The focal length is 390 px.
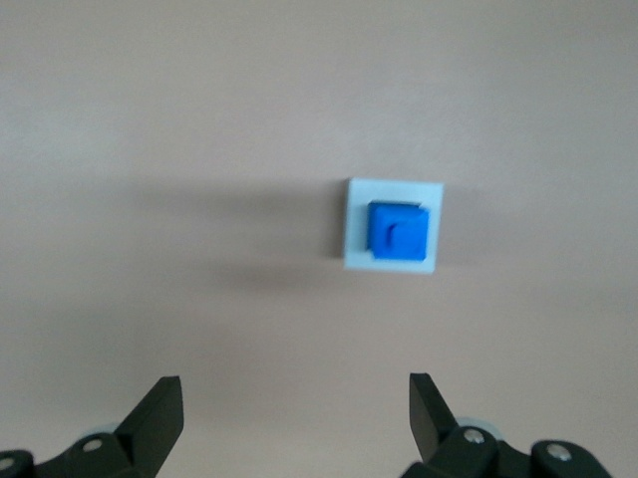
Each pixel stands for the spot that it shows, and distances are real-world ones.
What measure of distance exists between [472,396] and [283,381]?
245 millimetres

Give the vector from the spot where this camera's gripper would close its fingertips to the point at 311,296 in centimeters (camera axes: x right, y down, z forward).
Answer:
(-0.5, 1.7, 32.3)

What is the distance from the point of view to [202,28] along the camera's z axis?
0.43 m

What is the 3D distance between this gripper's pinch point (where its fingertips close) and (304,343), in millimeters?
342

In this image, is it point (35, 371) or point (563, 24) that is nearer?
point (563, 24)

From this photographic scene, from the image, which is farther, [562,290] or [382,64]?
[562,290]

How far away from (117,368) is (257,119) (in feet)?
1.21

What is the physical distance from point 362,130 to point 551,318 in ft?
1.08

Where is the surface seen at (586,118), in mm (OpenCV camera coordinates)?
(304, -141, 439)

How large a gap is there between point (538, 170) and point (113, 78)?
1.665ft

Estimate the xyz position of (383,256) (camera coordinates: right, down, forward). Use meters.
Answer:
(0.053, 0.015, 0.339)

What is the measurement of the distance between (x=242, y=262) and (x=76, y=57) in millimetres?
303

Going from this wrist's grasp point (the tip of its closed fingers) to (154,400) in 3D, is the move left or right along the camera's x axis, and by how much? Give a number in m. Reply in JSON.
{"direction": "left", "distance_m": 0.045}

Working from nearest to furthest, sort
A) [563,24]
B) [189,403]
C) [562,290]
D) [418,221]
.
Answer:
[418,221] → [563,24] → [562,290] → [189,403]

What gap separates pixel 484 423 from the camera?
0.50 m

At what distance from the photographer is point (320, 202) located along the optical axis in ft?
1.51

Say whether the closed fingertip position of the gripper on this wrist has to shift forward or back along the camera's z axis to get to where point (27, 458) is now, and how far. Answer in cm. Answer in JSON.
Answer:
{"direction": "back", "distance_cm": 4.8}

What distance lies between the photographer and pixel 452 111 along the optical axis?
0.44 m

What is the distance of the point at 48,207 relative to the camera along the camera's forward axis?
0.47m

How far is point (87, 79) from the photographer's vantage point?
17.32 inches

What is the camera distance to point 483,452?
88mm

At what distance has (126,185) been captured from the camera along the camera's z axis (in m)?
0.46

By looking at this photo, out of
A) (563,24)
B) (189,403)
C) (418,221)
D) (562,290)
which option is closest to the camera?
(418,221)

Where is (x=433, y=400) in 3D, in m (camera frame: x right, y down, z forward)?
(0.033, 0.049, 0.115)

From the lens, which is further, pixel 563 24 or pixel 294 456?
pixel 294 456

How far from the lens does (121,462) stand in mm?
96

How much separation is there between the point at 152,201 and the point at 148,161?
0.05 metres
